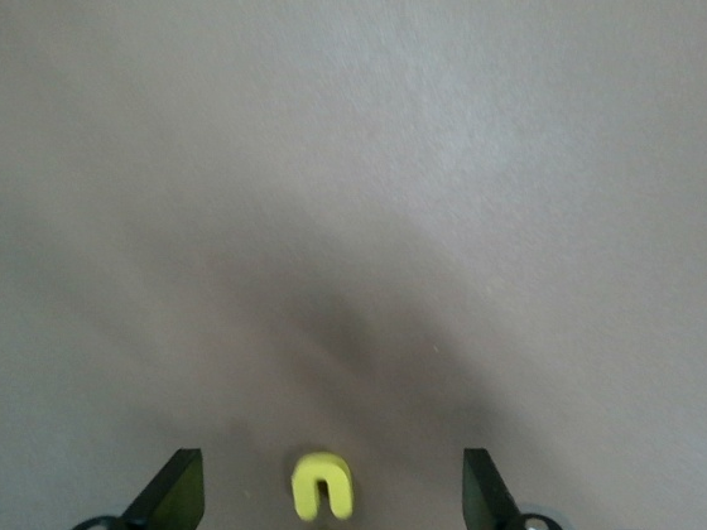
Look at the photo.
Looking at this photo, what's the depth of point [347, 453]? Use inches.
7.9 in or so.

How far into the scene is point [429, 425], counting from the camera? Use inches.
It's 7.7 in away.

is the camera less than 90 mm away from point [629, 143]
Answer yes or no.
No.

